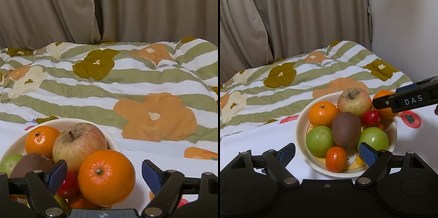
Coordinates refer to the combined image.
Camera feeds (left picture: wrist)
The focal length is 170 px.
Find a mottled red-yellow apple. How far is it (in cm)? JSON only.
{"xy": [79, 147], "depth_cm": 18.9}
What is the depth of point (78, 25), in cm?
100.9
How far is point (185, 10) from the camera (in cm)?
81.8
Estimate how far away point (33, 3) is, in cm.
101.9
